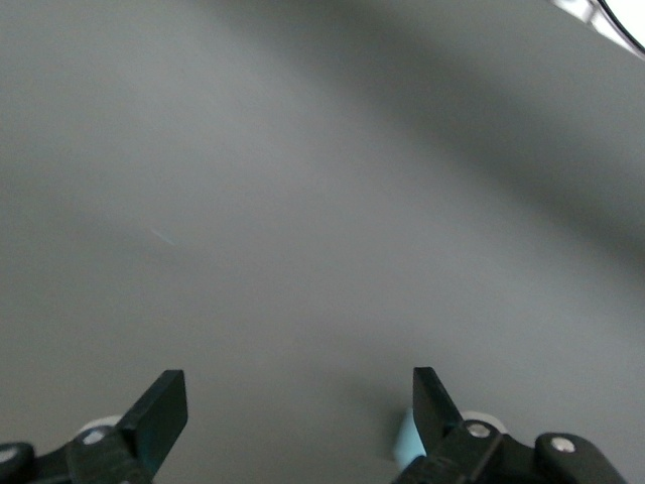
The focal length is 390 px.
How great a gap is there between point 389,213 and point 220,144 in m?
0.210

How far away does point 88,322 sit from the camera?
0.465 m

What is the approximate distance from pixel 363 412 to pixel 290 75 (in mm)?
408

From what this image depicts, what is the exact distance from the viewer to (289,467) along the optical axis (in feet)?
1.579

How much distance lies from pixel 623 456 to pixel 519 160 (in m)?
0.389

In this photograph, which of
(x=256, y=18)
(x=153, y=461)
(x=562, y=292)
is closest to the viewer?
(x=153, y=461)

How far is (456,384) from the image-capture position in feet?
1.552

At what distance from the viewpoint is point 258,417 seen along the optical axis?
0.476 meters

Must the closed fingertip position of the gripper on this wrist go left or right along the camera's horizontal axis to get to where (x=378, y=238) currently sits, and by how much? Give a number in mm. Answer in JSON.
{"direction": "right", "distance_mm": 72}

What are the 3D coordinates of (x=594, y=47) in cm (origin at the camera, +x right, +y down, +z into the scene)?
(30.4, -22.5, 43.9)

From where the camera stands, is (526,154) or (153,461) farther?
(526,154)

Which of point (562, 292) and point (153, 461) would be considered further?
point (562, 292)

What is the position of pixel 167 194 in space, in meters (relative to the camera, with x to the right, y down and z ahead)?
(-0.183, -0.061, 0.452)

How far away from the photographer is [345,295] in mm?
463

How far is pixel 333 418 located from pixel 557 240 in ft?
1.129

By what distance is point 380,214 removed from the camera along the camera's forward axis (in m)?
0.455

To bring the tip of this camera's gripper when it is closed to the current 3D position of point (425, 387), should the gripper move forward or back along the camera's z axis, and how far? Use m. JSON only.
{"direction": "back", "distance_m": 0.031}

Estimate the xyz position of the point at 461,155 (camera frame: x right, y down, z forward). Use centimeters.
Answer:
(15.6, -10.5, 45.0)

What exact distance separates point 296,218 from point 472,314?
9.37 inches

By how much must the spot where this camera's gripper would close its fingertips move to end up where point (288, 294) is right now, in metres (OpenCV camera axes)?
(-0.033, -0.005, 0.299)

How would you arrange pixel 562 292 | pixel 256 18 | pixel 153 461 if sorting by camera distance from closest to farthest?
pixel 153 461
pixel 256 18
pixel 562 292

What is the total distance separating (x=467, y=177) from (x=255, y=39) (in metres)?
0.288

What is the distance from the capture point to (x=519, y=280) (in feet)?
1.519

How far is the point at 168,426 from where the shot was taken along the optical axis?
0.443 ft

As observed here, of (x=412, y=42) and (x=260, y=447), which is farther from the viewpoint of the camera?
(x=260, y=447)

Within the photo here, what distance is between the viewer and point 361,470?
48.2cm

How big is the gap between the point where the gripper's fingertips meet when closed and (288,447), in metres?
0.367
